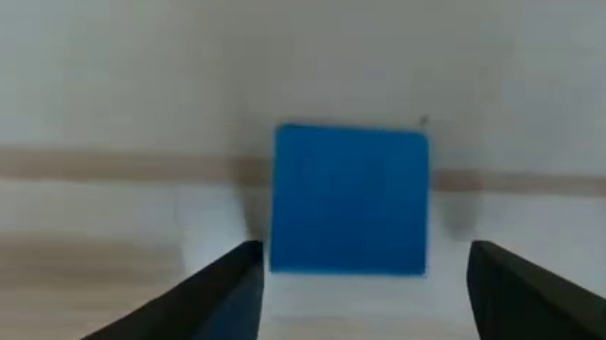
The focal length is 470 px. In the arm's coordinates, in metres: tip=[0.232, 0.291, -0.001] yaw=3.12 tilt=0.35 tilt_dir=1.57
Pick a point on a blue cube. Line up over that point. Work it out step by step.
Blue cube: at (349, 200)
Where the gripper would land: (366, 251)
Error right in the image ≈ -0.006 m
Error up in the image ≈ 0.025 m
Image right, in the arm's axes = (cos(yaw), sin(yaw)) = (cos(3.12), sin(3.12)) = (-1.000, 0.022)
Image up, in the arm's axes = (-sin(yaw), cos(yaw)) = (-0.022, -1.000)
Move = error right · image right + error up · image up = -0.006 · (-1.000, 0.022) + 0.025 · (-0.022, -1.000) = (0.005, -0.025) m
New position = tip + move = (0.232, 0.291) + (0.005, -0.025) = (0.237, 0.266) m
Length of the move = √(0.005² + (-0.025)²) = 0.025 m
Lined up before the move (within 0.02 m)? 0.025 ≥ 0.02, so no
